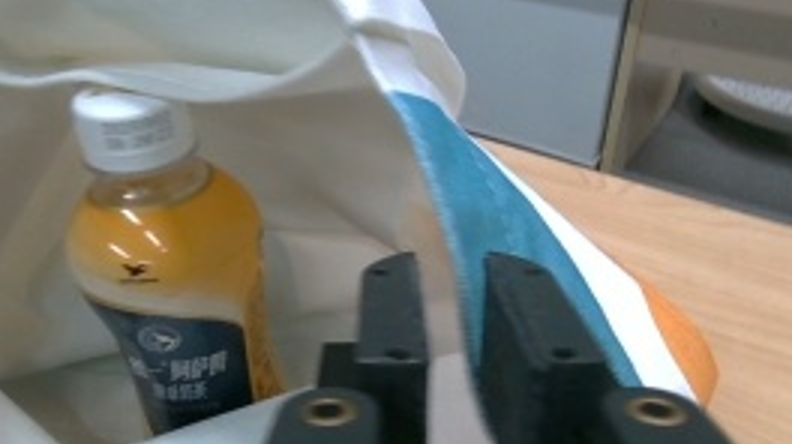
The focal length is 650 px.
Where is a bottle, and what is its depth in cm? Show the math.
Pixel: (166, 268)
Edge pixels: (77, 276), (259, 215)
Size in pixels = √((259 - 77)² + (276 - 215)²) = 192 px
Real size ≈ 5.5 cm
Depth = focal length · real size / size in pixels = 650 · 5.5 / 192 = 18.6 cm
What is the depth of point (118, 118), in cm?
16.9
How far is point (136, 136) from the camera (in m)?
0.174
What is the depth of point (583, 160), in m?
1.497
